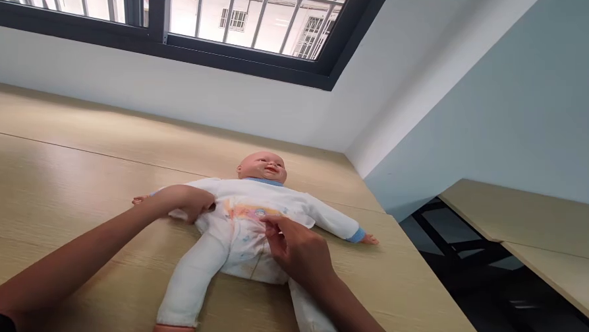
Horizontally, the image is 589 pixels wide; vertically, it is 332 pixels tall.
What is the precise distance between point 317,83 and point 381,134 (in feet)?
1.006

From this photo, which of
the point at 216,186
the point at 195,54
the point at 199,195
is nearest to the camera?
the point at 199,195

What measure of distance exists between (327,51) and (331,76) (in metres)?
0.099

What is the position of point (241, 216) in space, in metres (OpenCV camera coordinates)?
(-0.086, 0.111, 0.353)

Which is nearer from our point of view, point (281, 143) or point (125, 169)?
point (125, 169)

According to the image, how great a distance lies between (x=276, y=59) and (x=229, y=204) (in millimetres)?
643

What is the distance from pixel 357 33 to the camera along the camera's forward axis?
2.126 feet

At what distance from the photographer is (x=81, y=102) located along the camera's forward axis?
0.596 meters

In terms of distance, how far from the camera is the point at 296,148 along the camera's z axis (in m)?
0.843

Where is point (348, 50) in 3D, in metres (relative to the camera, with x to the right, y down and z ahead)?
(0.160, -0.464, 0.686)

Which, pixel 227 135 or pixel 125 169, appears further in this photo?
pixel 227 135

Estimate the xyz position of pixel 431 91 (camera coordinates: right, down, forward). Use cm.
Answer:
(34.7, -26.4, 66.7)

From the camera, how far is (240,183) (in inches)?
17.83

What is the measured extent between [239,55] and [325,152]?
1.892 ft

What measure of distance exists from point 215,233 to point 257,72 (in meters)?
0.691

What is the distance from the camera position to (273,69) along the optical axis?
70.9 cm

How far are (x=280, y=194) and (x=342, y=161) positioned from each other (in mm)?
502

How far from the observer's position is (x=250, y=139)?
2.412 feet

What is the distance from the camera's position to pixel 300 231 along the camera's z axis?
313 mm

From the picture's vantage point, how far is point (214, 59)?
0.670 m

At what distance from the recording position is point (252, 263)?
0.329m

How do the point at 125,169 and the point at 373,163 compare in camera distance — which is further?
the point at 373,163

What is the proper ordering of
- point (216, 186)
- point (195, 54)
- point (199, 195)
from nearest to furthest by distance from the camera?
point (199, 195)
point (216, 186)
point (195, 54)
